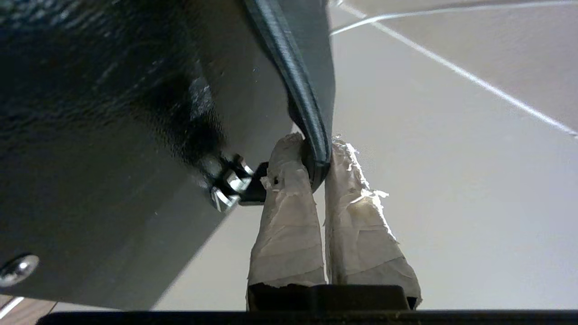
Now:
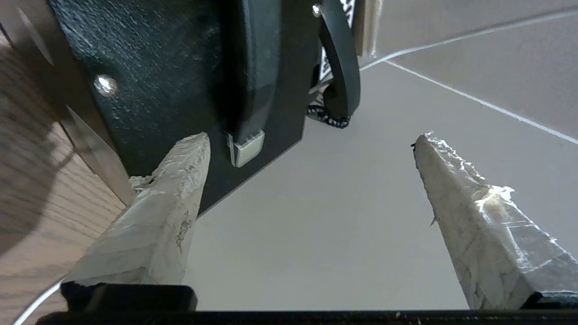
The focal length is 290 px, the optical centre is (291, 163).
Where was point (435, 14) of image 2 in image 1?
out of view
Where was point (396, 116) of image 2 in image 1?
[346, 68]
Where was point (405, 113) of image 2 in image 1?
[356, 65]
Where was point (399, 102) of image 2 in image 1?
[350, 52]
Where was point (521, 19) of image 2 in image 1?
out of view
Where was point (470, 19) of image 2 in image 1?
out of view
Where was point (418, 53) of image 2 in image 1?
out of view
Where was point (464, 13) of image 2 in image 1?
out of view
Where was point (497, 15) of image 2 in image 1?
out of view
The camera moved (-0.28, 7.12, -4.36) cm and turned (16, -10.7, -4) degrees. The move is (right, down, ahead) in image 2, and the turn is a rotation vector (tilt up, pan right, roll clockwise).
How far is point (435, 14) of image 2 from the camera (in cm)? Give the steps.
In image 1: out of view, so can't triangulate
Depth by eye ≈ 37.4 cm
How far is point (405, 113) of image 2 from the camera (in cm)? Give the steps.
In image 1: (356, 65)
Lens distortion: small
Corrected for the turn = (356, 65) rotated by (-16, 10.7, 4) degrees = (415, 153)
Parallax in y = 153 − 113 = 40 px
Pixels from centre = 153 − 163 = -10 px
Depth = (focal length × move down − pixels from centre × move ahead) / parallax = (290 × 7.12 − (-10) × (-4.36)) / 40 = (2064.8 − 43.6) / 40 = 2021.2 / 40 = 50.5 cm
